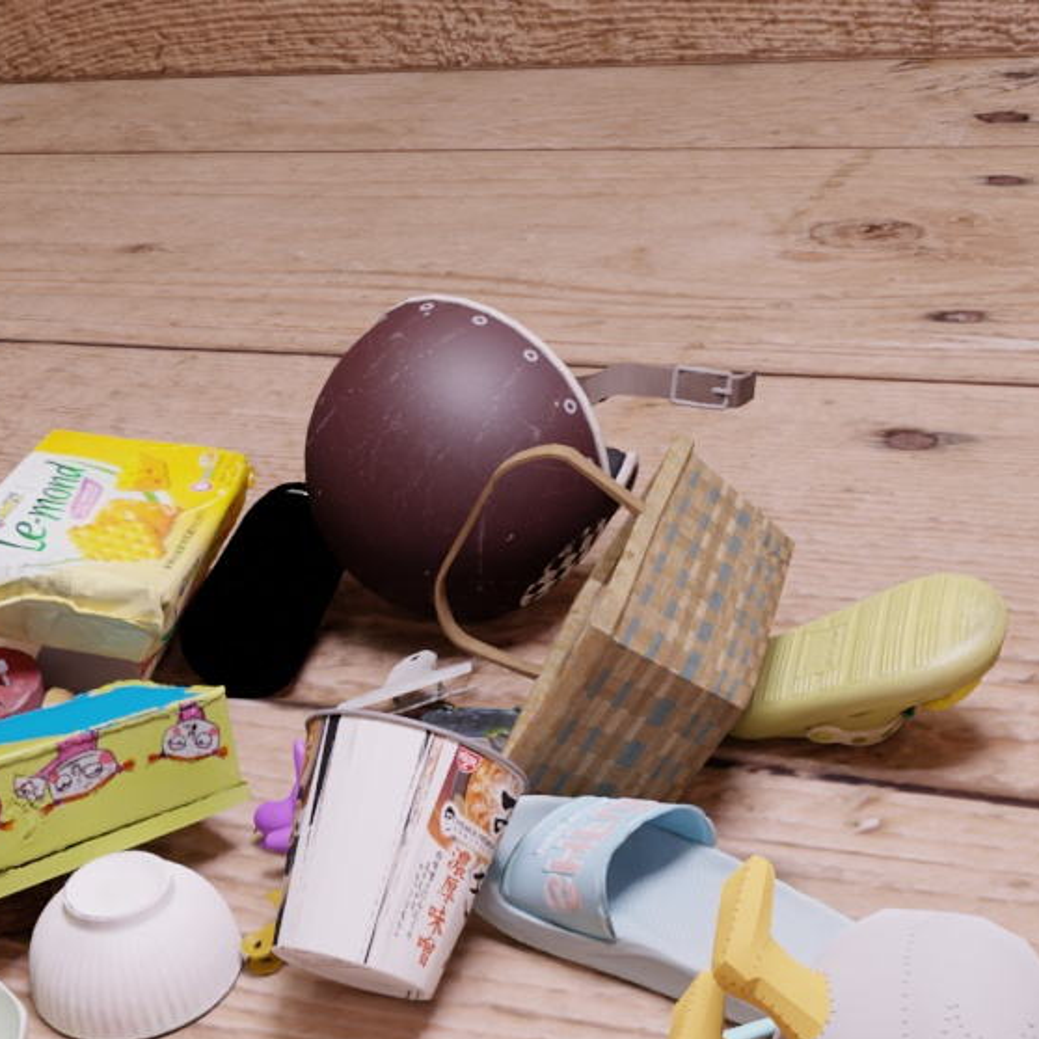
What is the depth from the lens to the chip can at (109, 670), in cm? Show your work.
Opposite edges: (37, 659), (220, 551)
Actual size across the line of sight ~ 15.5 cm
Size in the image = sqrt((220 - 37)**2 + (659 - 551)**2) = 212 px
Focal length ~ 1710 px
Depth = focal length * actual size / size in the image = 1710 * 15.5 / 212 = 125.0 cm
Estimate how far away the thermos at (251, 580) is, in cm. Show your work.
Opposite edges: (306, 485), (193, 673)
Actual size across the line of sight ~ 15.9 cm
Size in the image = sqrt((306 - 193)**2 + (673 - 485)**2) = 219 px
Depth = focal length * actual size / size in the image = 1710 * 15.9 / 219 = 124.2 cm
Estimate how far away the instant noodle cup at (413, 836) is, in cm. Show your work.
Opposite edges: (426, 723), (350, 986)
Actual size across the line of sight ~ 14.3 cm
Size in the image = sqrt((426 - 350)**2 + (986 - 723)**2) = 274 px
Depth = focal length * actual size / size in the image = 1710 * 14.3 / 274 = 89.2 cm
